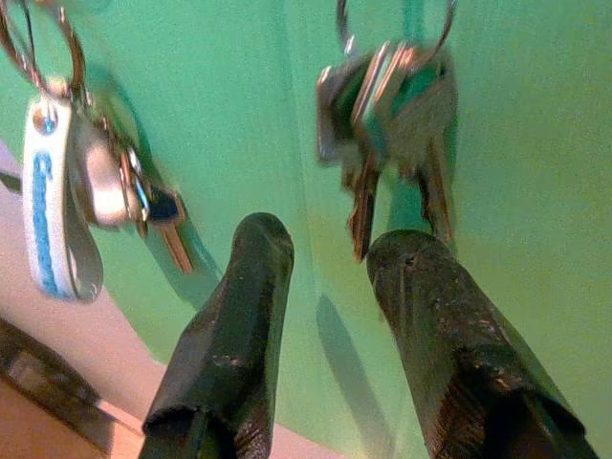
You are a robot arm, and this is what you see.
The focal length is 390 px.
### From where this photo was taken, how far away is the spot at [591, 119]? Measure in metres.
0.076 metres

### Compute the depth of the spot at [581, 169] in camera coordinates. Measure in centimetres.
8.3 centimetres

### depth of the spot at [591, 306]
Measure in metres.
0.102 metres

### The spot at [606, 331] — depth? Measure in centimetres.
10.4 centimetres

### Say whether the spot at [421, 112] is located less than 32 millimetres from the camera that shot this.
no

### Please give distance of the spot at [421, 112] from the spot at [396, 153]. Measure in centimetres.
1.0 centimetres

